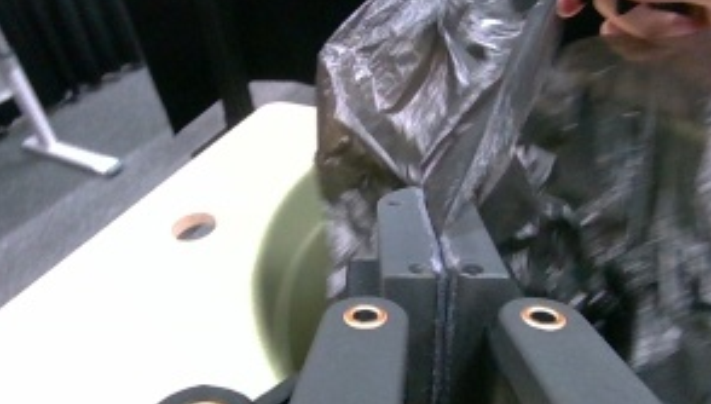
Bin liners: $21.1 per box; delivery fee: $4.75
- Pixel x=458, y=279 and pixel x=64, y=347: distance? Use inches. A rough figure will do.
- 17 inches
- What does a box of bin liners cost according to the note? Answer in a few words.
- $21.1 per box
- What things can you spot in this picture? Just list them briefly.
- Gripper, dark plastic bag, green round container, white table, part of a hand, carpet, metal stand leg
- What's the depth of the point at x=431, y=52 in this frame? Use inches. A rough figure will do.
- 5 inches
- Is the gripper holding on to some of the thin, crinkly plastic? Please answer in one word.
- Yes
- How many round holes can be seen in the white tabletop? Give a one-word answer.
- One
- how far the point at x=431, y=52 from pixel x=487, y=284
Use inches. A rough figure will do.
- 3 inches
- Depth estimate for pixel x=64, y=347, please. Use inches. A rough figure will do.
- 17 inches
